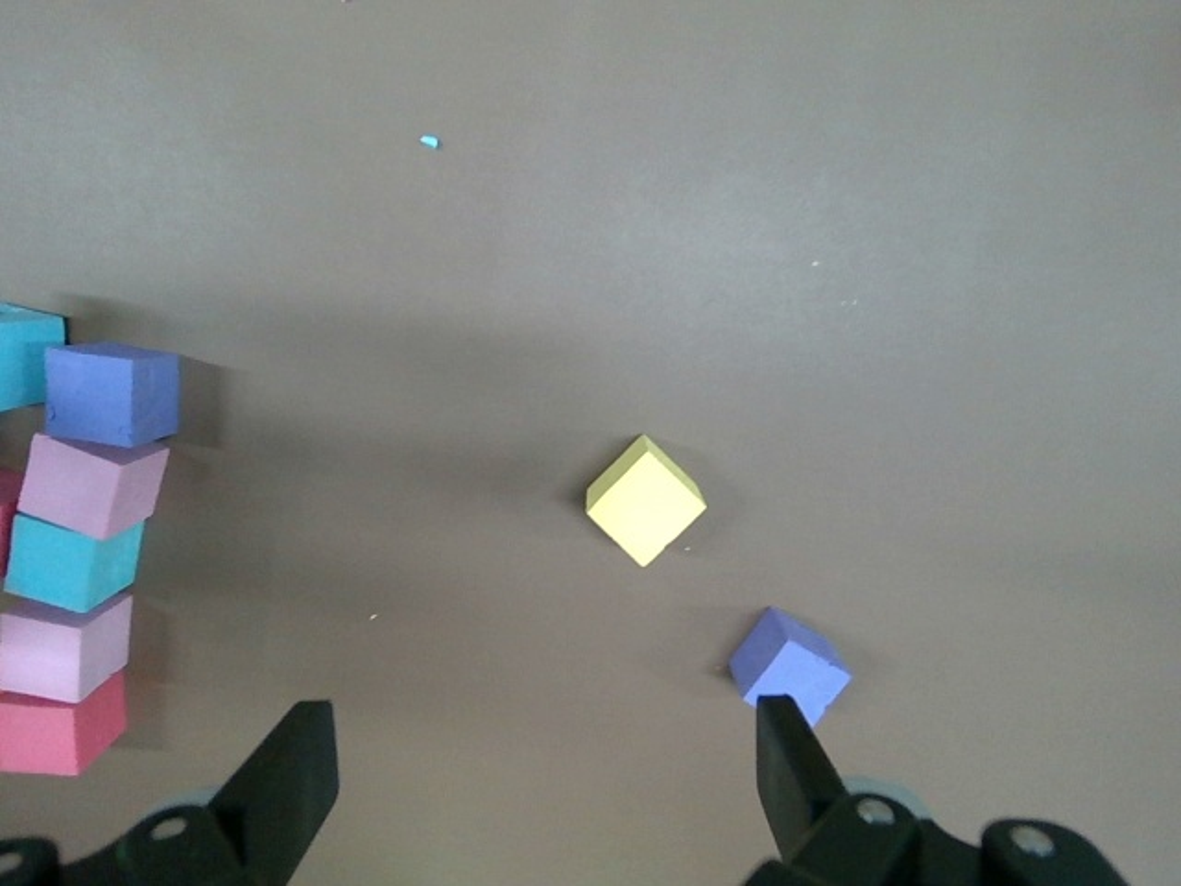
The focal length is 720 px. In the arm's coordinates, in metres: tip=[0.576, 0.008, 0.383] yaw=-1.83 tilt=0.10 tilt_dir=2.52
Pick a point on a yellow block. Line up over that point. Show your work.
Yellow block: at (646, 499)
Going straight down, the gripper lands at: (592, 419)
Offset right in the image ≈ 0.039 m
Offset up in the image ≈ -0.046 m
Image right, in the arm's axes = (cos(yaw), sin(yaw)) = (cos(-1.83), sin(-1.83)) = (-0.256, -0.967)
Image up, in the arm's axes = (-sin(yaw), cos(yaw)) = (0.967, -0.256)
Move = offset right × image right + offset up × image up = 0.039 × (-0.256, -0.967) + (-0.046) × (0.967, -0.256) = (-0.054, -0.026) m
Target = tip + move = (0.576, 0.008) + (-0.054, -0.026) = (0.522, -0.018) m
Length of the move = √((-0.054)² + (-0.026)²) = 0.060 m
Lined up before moving (within 0.02 m)? 0.060 ≥ 0.02, so no
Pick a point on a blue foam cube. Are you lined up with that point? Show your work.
Blue foam cube: at (781, 659)
Going straight down, the gripper lands at: (592, 419)
Offset right in the image ≈ 0.138 m
Offset up in the image ≈ -0.169 m
Image right, in the arm's axes = (cos(yaw), sin(yaw)) = (cos(-1.83), sin(-1.83)) = (-0.256, -0.967)
Image up, in the arm's axes = (-sin(yaw), cos(yaw)) = (0.967, -0.256)
Move = offset right × image right + offset up × image up = 0.138 × (-0.256, -0.967) + (-0.169) × (0.967, -0.256) = (-0.199, -0.090) m
Target = tip + move = (0.576, 0.008) + (-0.199, -0.090) = (0.377, -0.082) m
Length of the move = √((-0.199)² + (-0.090)²) = 0.218 m
Lined up (within 0.02 m)? 0.218 ≥ 0.02, so no
